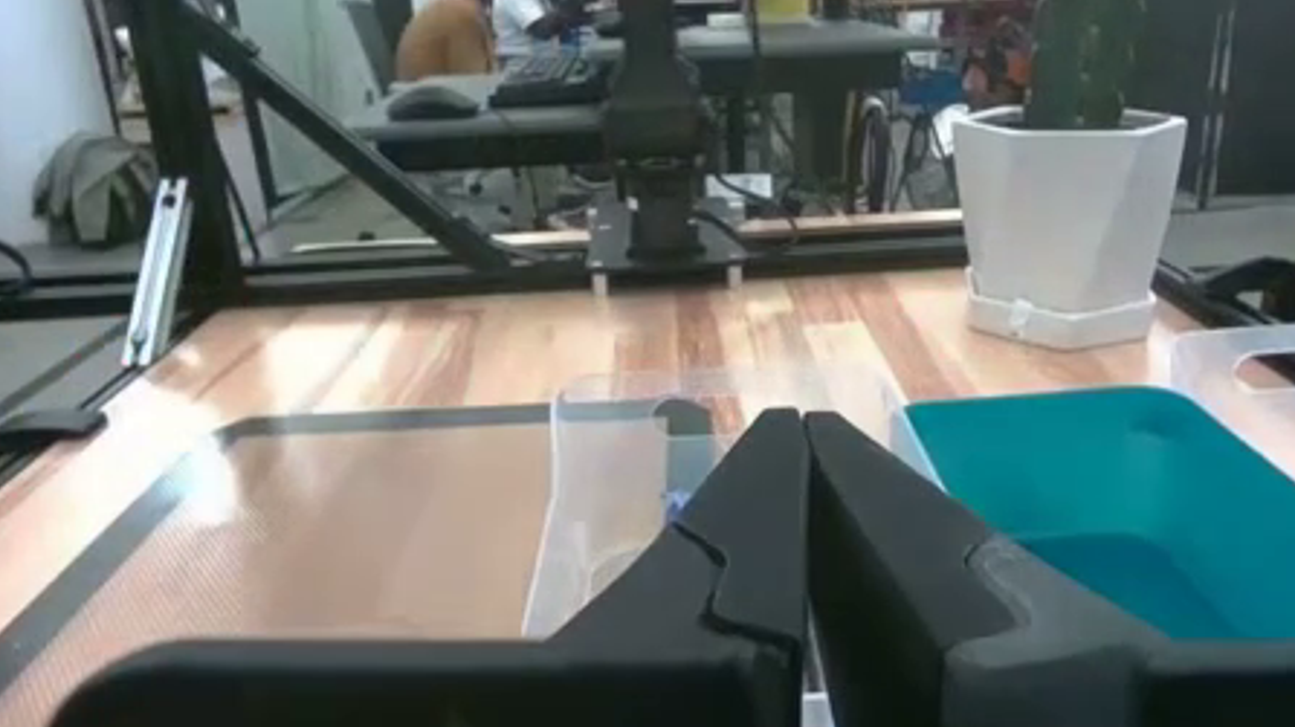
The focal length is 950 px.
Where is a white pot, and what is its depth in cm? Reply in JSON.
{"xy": [1064, 189], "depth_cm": 58.8}
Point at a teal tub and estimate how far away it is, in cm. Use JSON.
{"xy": [1102, 470], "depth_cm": 40.5}
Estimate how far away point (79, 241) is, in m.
3.51
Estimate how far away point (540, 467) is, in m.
0.49
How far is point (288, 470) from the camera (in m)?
0.50
